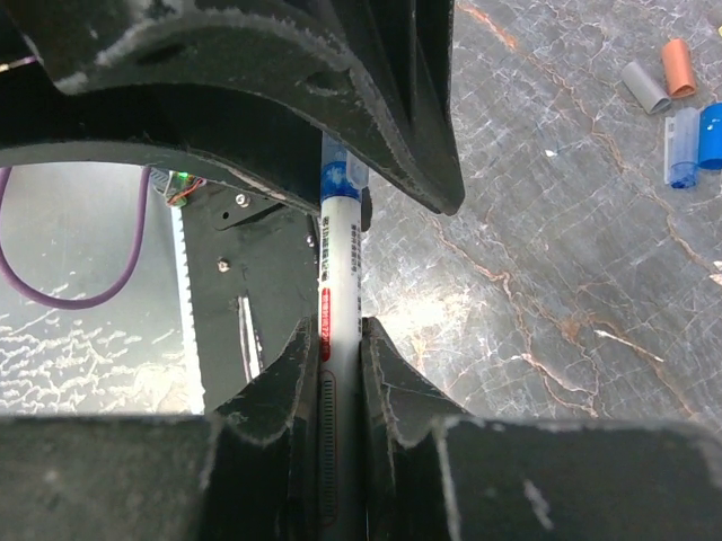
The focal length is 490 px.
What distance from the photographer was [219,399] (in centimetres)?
35.3

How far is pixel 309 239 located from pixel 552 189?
0.542ft

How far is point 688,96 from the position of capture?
0.889 ft

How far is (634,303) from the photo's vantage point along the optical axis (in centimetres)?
25.9

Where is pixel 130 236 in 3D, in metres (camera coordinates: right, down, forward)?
(-0.210, -0.031, 0.436)

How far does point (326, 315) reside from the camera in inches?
4.87

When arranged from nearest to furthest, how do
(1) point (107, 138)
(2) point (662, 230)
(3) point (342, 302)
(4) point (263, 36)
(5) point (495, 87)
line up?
(4) point (263, 36)
(1) point (107, 138)
(3) point (342, 302)
(2) point (662, 230)
(5) point (495, 87)

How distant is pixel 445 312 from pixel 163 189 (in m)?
0.275

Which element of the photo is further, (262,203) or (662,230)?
(262,203)

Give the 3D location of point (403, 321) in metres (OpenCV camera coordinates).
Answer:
(0.027, 0.033, 0.311)

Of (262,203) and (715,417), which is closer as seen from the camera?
(715,417)

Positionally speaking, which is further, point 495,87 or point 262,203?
point 262,203

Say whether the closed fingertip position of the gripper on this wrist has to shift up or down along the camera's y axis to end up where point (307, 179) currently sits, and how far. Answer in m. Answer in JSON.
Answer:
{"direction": "up", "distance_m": 0.044}

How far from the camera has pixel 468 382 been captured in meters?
0.285

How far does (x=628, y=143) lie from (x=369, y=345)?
239mm

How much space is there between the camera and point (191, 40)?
2.22 inches

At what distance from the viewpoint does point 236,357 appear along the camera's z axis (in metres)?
0.355

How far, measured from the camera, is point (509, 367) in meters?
0.278

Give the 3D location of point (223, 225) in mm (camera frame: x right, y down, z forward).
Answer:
(-109, -35, 384)

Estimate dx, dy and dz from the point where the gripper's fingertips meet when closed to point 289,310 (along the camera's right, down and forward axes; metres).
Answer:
(-0.046, 0.011, 0.198)

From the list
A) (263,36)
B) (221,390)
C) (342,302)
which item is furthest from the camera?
(221,390)

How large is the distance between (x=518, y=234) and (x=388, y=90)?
205 millimetres

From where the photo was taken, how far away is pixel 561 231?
28.3cm

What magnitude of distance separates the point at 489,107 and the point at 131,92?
0.870 ft

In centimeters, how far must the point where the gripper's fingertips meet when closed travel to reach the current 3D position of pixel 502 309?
16.3

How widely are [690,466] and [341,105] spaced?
79 mm

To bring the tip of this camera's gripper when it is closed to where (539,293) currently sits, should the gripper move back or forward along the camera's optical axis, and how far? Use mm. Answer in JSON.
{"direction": "forward", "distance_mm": 131}
